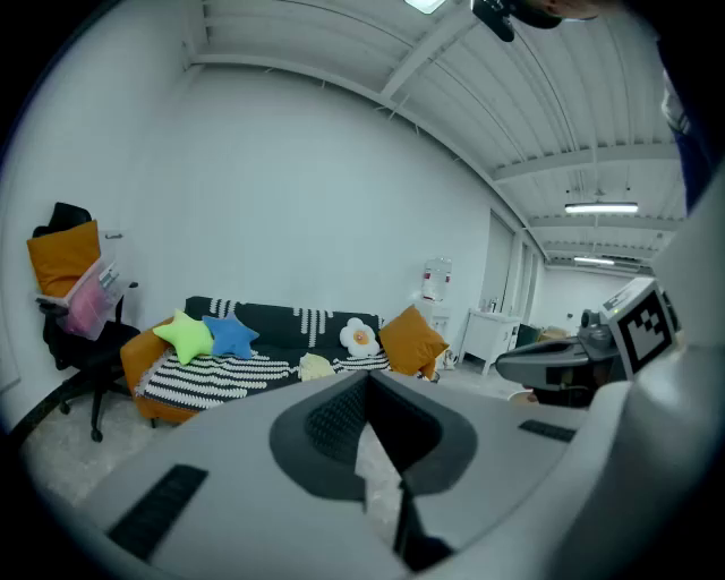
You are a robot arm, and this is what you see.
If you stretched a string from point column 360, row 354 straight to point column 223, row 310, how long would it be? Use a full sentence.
The distance of point column 360, row 354 from point column 223, row 310 is about 0.998 m.

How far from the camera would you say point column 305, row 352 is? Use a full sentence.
Relative to the camera, point column 305, row 352 sits at a depth of 1.111 m.

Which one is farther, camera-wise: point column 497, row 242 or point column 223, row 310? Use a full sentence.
Between point column 497, row 242 and point column 223, row 310, the one lying at greater depth is point column 497, row 242.

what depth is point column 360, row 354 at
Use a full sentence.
From where the picture was taken, point column 360, row 354 is about 1.189 m away.

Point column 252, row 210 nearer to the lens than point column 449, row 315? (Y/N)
Y.

